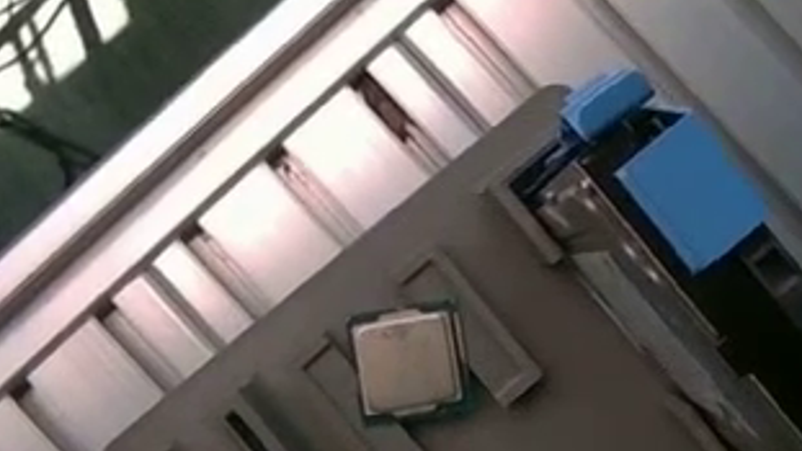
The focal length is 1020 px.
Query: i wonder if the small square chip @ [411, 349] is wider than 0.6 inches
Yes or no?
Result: Yes.
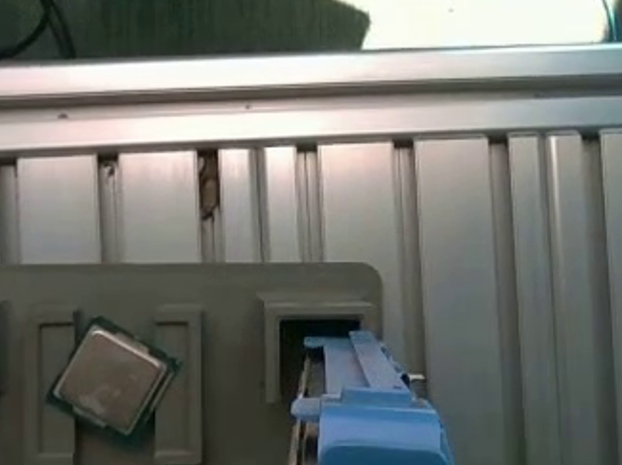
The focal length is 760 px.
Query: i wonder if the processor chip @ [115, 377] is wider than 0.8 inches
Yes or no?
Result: Yes.
